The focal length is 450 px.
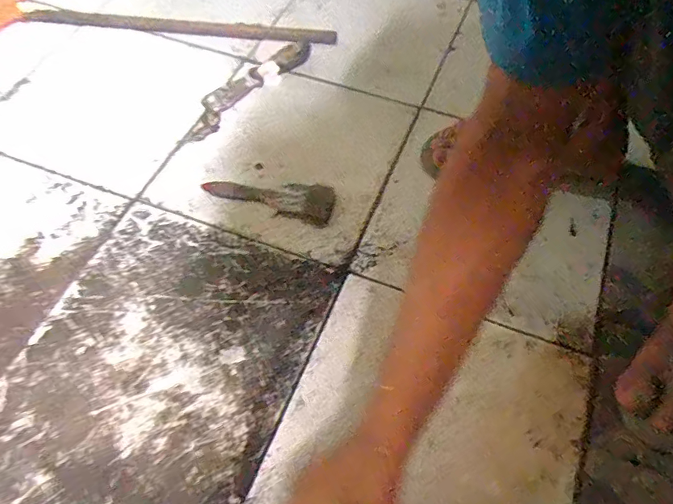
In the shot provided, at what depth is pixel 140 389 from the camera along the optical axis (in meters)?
0.503

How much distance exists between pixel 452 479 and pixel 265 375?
0.728ft

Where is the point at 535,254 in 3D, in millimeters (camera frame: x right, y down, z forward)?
(249, 3, 542)

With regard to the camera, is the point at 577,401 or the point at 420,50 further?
the point at 420,50

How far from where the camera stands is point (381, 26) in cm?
81.2

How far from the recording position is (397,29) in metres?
0.812

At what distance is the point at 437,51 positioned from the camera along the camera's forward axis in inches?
30.61

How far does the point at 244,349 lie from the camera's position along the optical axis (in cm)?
51.5

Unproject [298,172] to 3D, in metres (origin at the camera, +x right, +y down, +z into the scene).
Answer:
(-0.051, -0.109, 0.626)

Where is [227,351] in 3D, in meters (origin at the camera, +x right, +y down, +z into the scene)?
(-0.121, 0.111, 0.516)

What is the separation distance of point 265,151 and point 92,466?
42.8 centimetres

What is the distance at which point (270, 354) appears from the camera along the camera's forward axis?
0.511 metres

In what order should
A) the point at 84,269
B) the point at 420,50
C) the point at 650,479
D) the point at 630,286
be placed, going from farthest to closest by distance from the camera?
the point at 420,50, the point at 84,269, the point at 630,286, the point at 650,479

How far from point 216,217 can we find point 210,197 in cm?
3.0

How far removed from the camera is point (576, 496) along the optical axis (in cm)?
41.8

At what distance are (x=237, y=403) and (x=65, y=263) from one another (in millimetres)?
289

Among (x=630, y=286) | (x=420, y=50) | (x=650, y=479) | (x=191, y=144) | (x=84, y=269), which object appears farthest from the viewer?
(x=420, y=50)

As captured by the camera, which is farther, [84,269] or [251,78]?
[251,78]

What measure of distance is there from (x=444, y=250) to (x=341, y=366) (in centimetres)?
19.2

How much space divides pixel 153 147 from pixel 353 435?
810 mm

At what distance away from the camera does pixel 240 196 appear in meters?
0.619

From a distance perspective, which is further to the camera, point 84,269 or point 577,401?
point 84,269

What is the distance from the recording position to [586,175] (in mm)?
549
